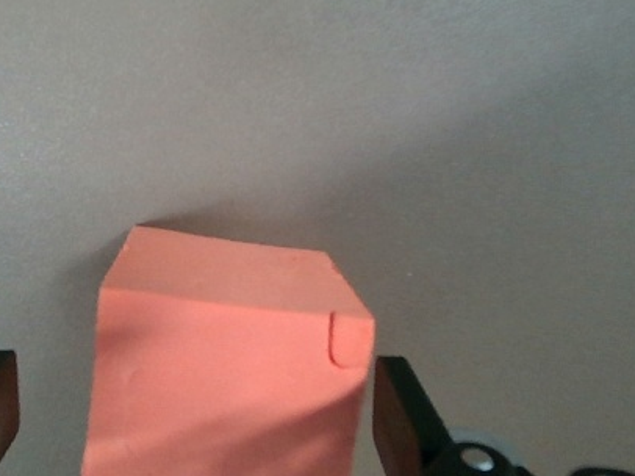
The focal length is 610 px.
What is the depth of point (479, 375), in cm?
19.9
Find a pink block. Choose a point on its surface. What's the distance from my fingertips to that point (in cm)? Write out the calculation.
Where the fingertips would meet: at (196, 386), depth ≈ 16.4 cm
Pink block: at (235, 346), depth ≈ 13.4 cm
Ahead = object depth - fingertip depth = 13.4 - 16.4 = -3.0 cm
Right of the fingertips ≈ 1.0 cm
Down from the fingertips ≈ -2.0 cm
Total distance = √(ahead² + right² + down²) = √((-3.0)² + 1.0² + (-2.0)²) = 3.7 cm
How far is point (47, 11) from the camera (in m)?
0.18
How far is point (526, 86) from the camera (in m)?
0.19
